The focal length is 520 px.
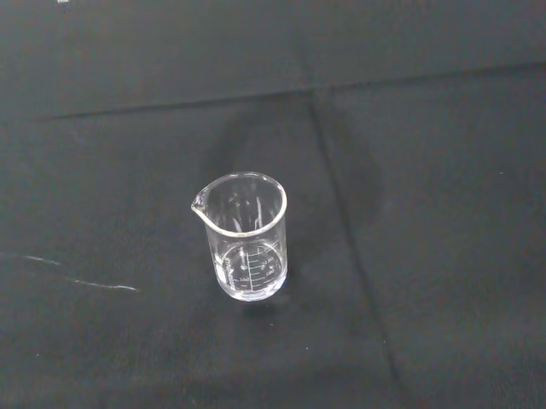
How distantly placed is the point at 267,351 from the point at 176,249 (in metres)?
0.138

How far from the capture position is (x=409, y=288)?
18.06 inches

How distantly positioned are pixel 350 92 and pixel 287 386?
1.252 ft

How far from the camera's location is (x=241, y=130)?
2.001 feet

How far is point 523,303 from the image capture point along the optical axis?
0.445 m

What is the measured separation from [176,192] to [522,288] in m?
0.342

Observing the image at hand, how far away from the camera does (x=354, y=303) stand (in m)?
0.451

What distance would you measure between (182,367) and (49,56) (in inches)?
20.36

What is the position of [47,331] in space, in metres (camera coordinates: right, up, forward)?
(-0.193, -0.107, 0.446)

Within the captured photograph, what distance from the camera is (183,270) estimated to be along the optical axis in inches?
18.95

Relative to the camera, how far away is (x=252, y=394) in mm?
402

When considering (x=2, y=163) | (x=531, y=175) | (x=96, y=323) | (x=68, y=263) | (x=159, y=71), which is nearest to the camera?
(x=96, y=323)

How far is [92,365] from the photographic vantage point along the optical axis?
1.390ft

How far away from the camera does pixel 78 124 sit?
629mm

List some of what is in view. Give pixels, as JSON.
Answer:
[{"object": "single beaker", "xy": [245, 238]}]

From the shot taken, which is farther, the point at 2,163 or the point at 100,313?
the point at 2,163

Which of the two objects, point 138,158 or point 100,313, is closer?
point 100,313

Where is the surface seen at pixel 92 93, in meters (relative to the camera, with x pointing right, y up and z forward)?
(-0.233, 0.143, 0.669)
